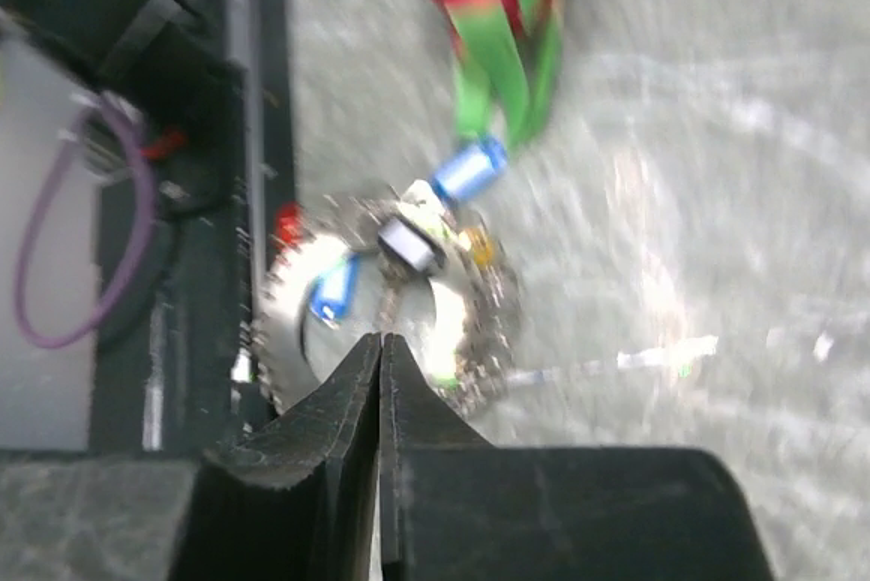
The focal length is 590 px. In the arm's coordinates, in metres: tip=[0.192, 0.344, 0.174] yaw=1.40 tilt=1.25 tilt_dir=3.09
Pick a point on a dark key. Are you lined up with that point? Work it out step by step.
Dark key: pixel (404, 242)
Going straight down, the gripper lands at: (504, 417)
Error right in the picture: about -0.052 m
Error up in the picture: about 0.102 m
Picture right, in the arm's axes = (cos(yaw), sin(yaw)) = (cos(1.40), sin(1.40)) = (0.170, 0.985)
Picture up, in the arm's axes = (-sin(yaw), cos(yaw)) = (-0.985, 0.170)
Move = error right * picture right + error up * picture up = -0.052 * (0.170, 0.985) + 0.102 * (-0.985, 0.170) = (-0.109, -0.034) m
New position = tip + move = (0.192, 0.344) + (-0.109, -0.034) = (0.083, 0.310) m
Length of the move = sqrt((-0.109)^2 + (-0.034)^2) = 0.114 m
Lined up (within 0.02 m)? 0.114 >= 0.02, so no
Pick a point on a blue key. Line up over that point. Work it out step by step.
Blue key: pixel (335, 287)
Going straight down, the gripper lands at: (504, 417)
Error right in the picture: about -0.096 m
Error up in the picture: about 0.079 m
Picture right, in the arm's axes = (cos(yaw), sin(yaw)) = (cos(1.40), sin(1.40)) = (0.170, 0.985)
Picture up, in the arm's axes = (-sin(yaw), cos(yaw)) = (-0.985, 0.170)
Move = error right * picture right + error up * picture up = -0.096 * (0.170, 0.985) + 0.079 * (-0.985, 0.170) = (-0.094, -0.081) m
New position = tip + move = (0.192, 0.344) + (-0.094, -0.081) = (0.098, 0.263) m
Length of the move = sqrt((-0.094)^2 + (-0.081)^2) = 0.124 m
Already lined up (within 0.02 m)? 0.124 >= 0.02, so no
